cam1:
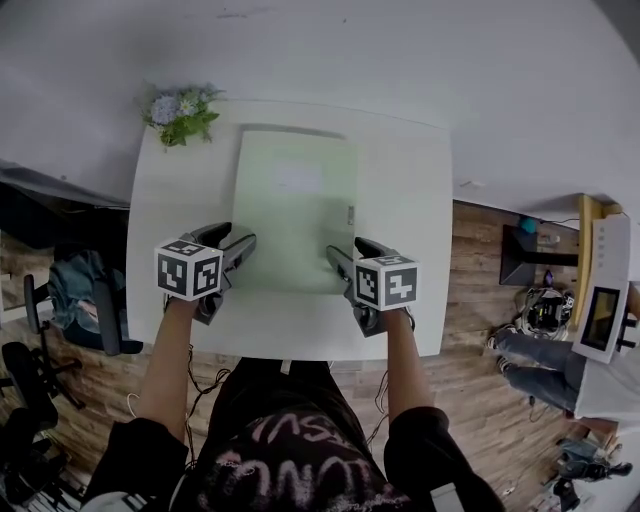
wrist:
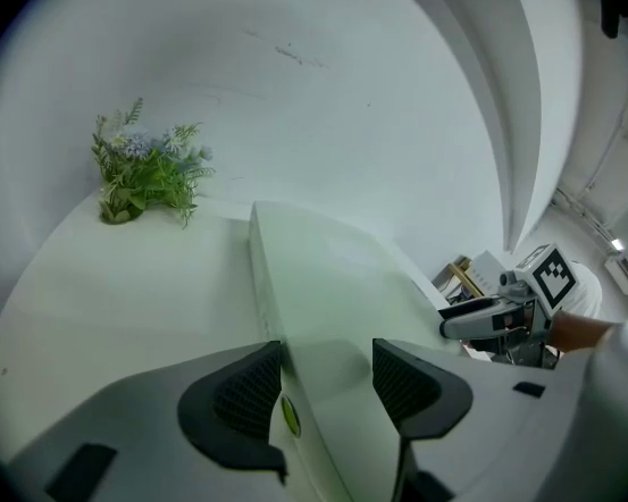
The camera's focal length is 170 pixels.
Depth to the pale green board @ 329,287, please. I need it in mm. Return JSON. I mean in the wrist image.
{"result_mm": 144}
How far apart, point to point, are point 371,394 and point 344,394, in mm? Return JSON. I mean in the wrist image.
{"result_mm": 22}
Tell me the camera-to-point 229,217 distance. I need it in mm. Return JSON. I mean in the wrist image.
{"result_mm": 281}
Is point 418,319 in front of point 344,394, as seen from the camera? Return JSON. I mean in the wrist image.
{"result": false}
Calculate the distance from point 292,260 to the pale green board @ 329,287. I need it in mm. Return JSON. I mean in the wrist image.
{"result_mm": 40}
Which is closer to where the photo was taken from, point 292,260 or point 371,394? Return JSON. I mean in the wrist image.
{"result": "point 371,394"}
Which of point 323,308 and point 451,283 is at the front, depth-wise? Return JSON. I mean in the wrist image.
{"result": "point 323,308"}
